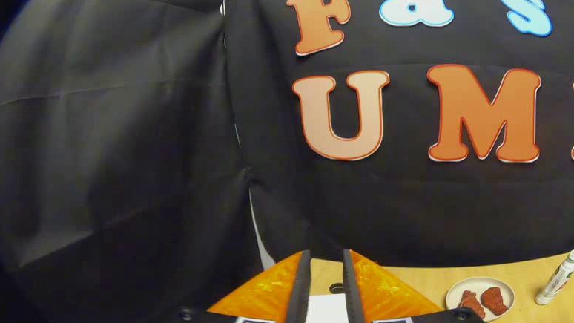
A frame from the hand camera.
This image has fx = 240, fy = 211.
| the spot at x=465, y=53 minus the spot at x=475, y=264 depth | -9.4 cm |
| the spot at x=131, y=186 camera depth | 57.8 cm |
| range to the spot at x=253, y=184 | 108.2 cm |
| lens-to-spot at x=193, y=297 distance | 73.8 cm |
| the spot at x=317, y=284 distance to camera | 64.2 cm |
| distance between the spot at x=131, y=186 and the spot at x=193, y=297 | 54.1 cm |
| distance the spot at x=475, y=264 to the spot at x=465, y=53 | 79.3 cm |
